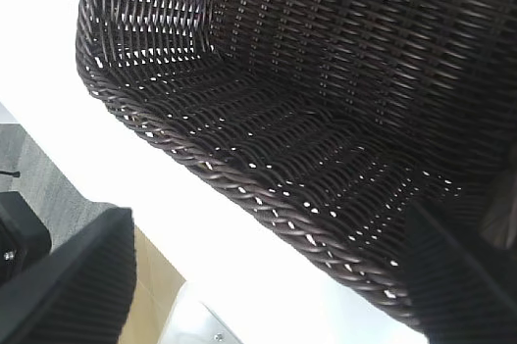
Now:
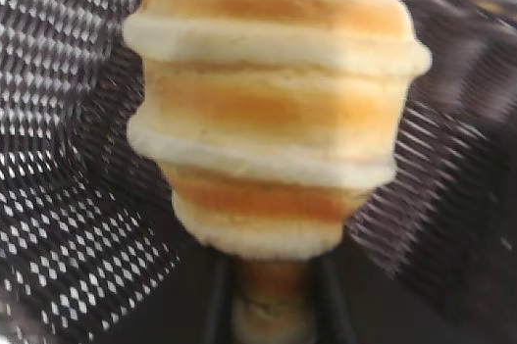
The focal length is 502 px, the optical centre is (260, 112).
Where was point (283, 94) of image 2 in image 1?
out of view
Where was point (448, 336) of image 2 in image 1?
on the gripper
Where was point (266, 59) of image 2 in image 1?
out of view
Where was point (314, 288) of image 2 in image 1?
on the gripper
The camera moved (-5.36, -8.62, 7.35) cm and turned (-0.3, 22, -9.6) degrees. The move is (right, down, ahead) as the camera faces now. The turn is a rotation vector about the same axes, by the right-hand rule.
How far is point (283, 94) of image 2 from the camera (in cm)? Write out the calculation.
Match in image 1: out of view, so can't triangulate
Depth ≈ 8.3 cm
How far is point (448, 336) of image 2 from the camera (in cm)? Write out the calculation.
Match in image 1: it moves with the camera, so can't triangulate
Depth ≈ 6.6 cm
